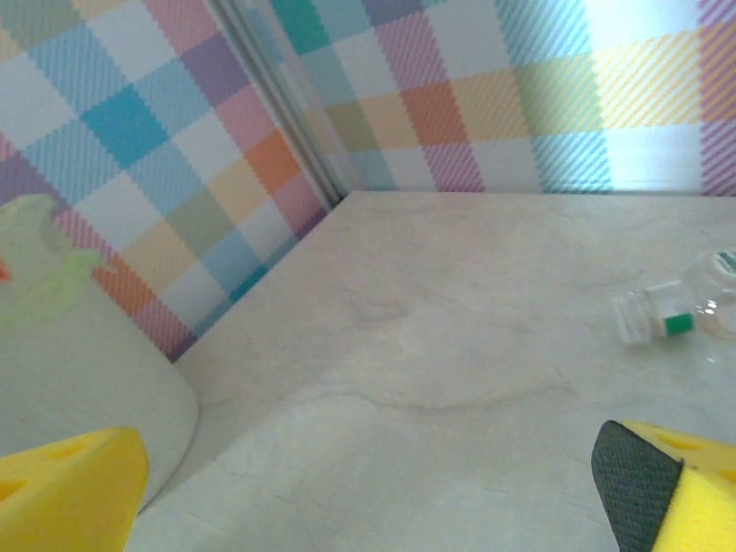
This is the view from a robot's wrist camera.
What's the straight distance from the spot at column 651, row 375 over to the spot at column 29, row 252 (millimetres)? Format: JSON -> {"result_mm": 528}
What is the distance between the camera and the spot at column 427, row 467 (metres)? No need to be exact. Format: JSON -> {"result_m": 0.37}
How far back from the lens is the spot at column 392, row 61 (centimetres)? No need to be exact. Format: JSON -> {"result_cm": 60}
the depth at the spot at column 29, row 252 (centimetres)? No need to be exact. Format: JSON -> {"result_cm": 39}
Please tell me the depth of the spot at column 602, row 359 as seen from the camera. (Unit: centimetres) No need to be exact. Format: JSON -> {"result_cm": 37}
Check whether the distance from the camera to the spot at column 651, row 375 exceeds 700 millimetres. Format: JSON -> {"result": false}
